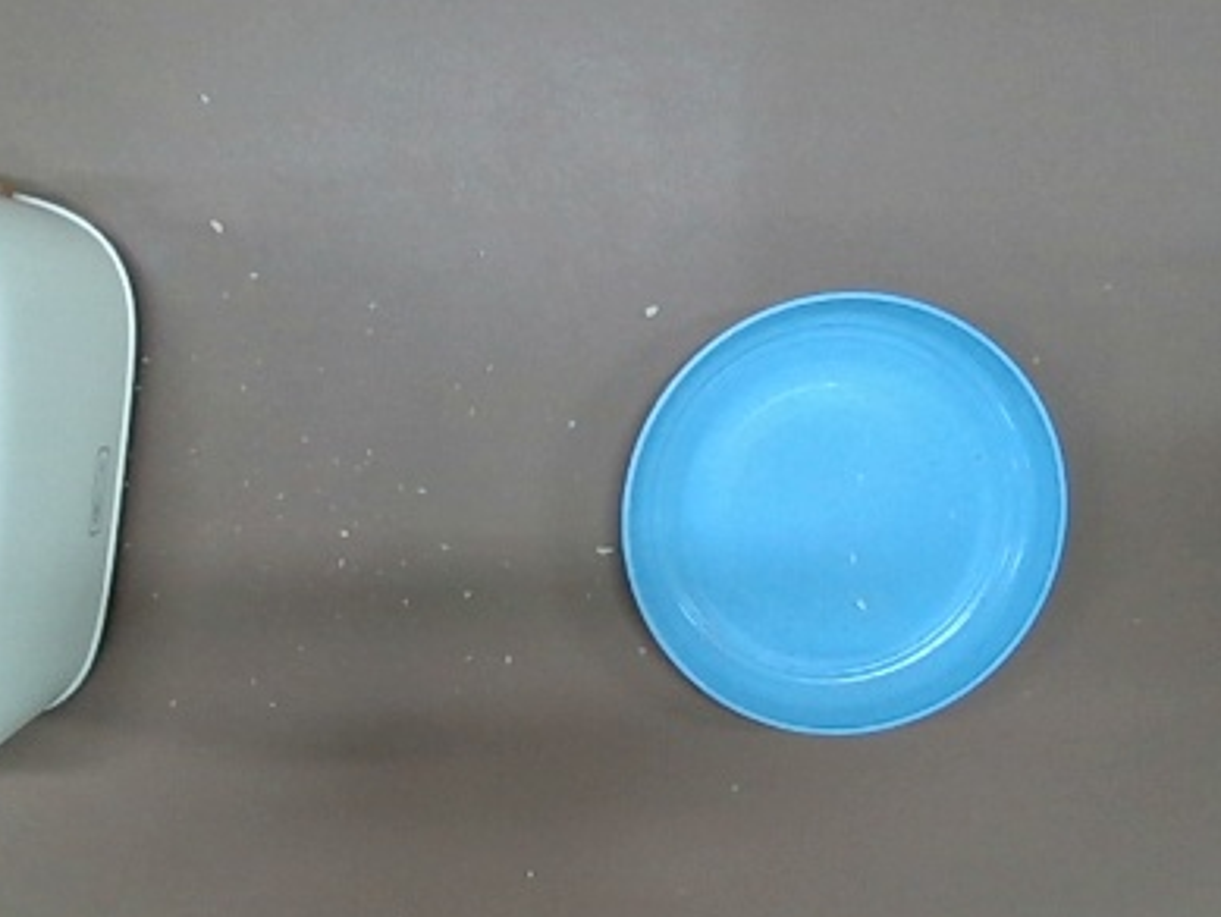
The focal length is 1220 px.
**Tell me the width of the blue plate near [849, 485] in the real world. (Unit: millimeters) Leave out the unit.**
197

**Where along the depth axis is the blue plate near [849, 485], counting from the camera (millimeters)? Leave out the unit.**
553

